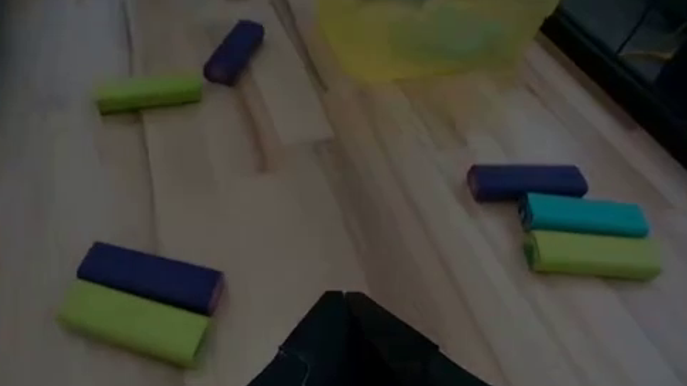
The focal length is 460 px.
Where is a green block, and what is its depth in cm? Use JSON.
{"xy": [156, 91], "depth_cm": 33.5}
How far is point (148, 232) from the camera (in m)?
0.279
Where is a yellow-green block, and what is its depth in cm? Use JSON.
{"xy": [144, 325], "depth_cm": 22.9}
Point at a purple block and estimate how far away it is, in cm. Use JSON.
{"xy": [229, 61], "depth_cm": 36.6}
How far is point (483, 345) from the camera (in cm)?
24.9
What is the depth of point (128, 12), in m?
0.424
